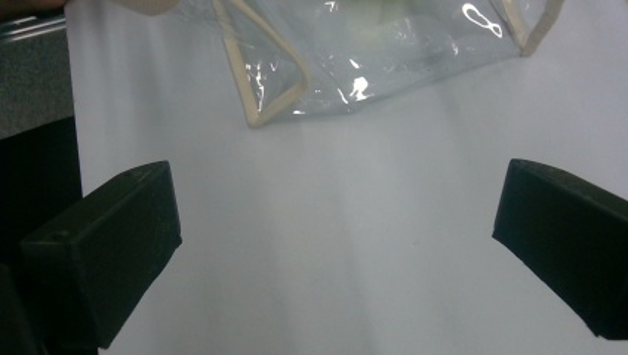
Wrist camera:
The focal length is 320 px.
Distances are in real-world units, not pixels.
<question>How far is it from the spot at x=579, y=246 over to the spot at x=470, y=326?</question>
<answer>19.8 centimetres</answer>
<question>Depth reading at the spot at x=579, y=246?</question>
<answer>6.8 centimetres</answer>
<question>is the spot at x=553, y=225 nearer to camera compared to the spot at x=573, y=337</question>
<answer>yes</answer>
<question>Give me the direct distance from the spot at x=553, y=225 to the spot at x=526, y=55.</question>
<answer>26.9 centimetres</answer>
